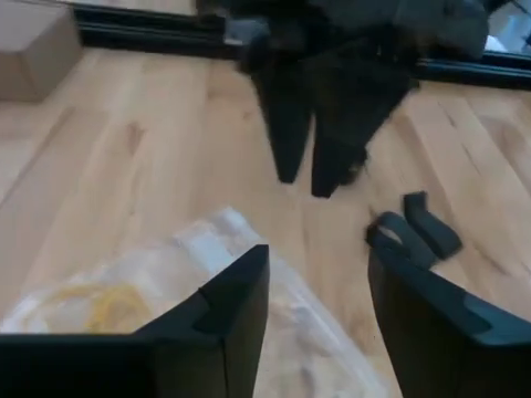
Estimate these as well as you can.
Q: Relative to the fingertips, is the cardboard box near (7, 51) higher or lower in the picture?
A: Higher
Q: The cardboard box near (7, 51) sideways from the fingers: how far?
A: Left 24.9 centimetres
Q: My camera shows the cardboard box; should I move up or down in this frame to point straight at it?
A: Up
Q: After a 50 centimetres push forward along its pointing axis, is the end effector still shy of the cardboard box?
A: No
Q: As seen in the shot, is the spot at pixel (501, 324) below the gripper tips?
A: Yes
